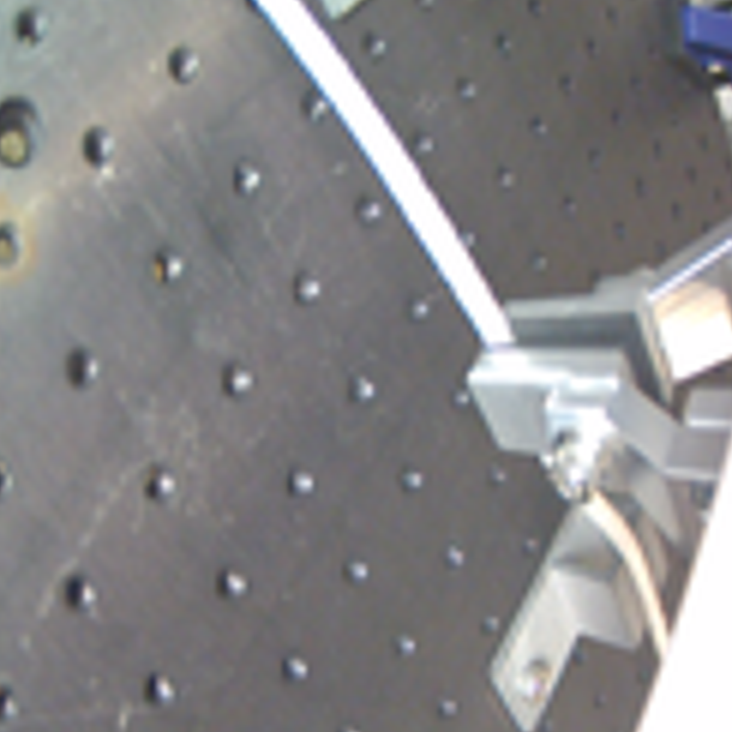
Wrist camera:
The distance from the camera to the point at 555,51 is 21 cm.
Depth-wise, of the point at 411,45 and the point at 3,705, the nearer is the point at 3,705.
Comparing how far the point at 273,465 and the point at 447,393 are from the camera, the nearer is the point at 273,465.
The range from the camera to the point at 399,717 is 16 cm.
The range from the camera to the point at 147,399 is 13 cm.
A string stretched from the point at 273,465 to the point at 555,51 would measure 15 cm.
